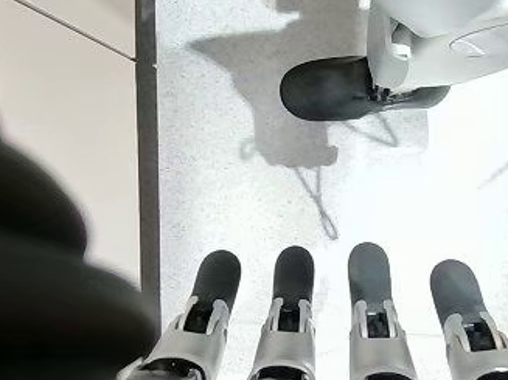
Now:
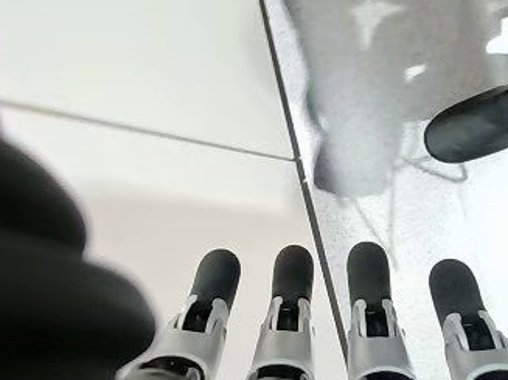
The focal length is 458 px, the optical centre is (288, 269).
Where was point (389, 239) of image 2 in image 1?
[227, 178]
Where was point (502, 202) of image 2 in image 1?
[335, 171]
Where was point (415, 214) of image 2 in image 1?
[257, 160]
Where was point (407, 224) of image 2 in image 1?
[247, 167]
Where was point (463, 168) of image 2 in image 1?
[310, 128]
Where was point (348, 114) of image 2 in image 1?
[217, 36]
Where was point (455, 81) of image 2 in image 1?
[324, 39]
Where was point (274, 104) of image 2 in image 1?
out of view
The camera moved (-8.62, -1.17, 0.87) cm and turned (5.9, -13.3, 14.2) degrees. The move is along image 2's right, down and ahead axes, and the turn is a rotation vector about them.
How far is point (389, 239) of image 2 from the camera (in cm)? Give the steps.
In image 1: (227, 178)
Lens distortion: small
Corrected for the turn = (227, 178) rotated by (-5.9, 13.3, -14.2) degrees = (319, 231)
Shift in x = 319 − 389 = -70 px
Pixels from centre = 319 − 288 = 31 px
Depth = (focal length × move right − pixels from centre × move ahead) / shift = (458 × (-8.62) − 31 × 0.87) / (-70) = (-3947.96 − 26.97) / (-70) = -3974.93 / (-70) = 56.8 cm
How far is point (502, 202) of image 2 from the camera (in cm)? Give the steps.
In image 1: (335, 171)
Lens distortion: small
Corrected for the turn = (335, 171) rotated by (-5.9, 13.3, -14.2) degrees = (423, 194)
Shift in x = 423 − 502 = -79 px
Pixels from centre = 423 − 288 = 135 px
Depth = (focal length × move right − pixels from centre × move ahead) / shift = (458 × (-8.62) − 135 × 0.87) / (-79) = (-3947.96 − 117.45) / (-79) = -4065.41 / (-79) = 51.5 cm
